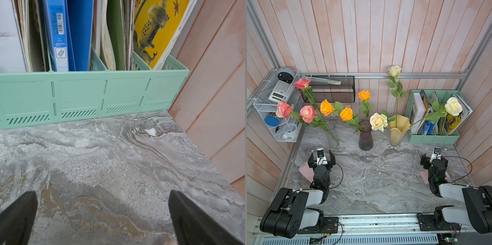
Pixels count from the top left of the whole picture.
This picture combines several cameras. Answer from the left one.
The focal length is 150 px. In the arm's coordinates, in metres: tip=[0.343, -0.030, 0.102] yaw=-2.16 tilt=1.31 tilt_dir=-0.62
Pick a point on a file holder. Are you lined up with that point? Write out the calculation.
File holder: pixel (79, 95)
Spot straight below the gripper: (94, 236)
Offset right in the picture ~ -0.036 m
Offset up in the picture ~ 0.151 m
Picture right, in the arm's axes = (cos(yaw), sin(yaw)) = (cos(-2.16), sin(-2.16)) = (-0.556, -0.831)
Picture up, in the arm's axes = (-sin(yaw), cos(yaw)) = (0.831, -0.556)
Move = offset right * picture right + offset up * picture up = -0.036 * (-0.556, -0.831) + 0.151 * (0.831, -0.556) = (0.145, -0.054) m
New position = tip + move = (0.343, -0.030) + (0.145, -0.054) = (0.488, -0.084) m
Distance to move = sqrt(0.145**2 + (-0.054)**2) = 0.155 m
Lined up (within 0.02 m)? 0.155 >= 0.02, so no
